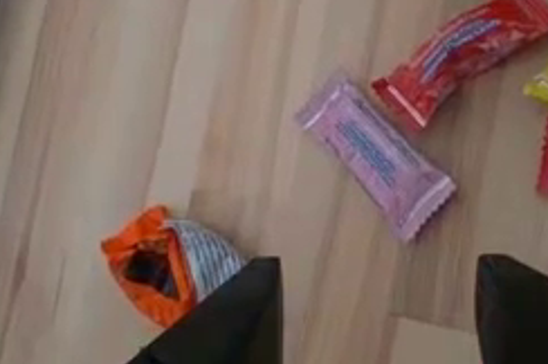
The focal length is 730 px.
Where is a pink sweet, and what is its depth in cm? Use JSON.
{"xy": [371, 155], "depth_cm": 24.9}
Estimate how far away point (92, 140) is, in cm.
32.7
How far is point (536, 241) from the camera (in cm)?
22.3
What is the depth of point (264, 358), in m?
0.084
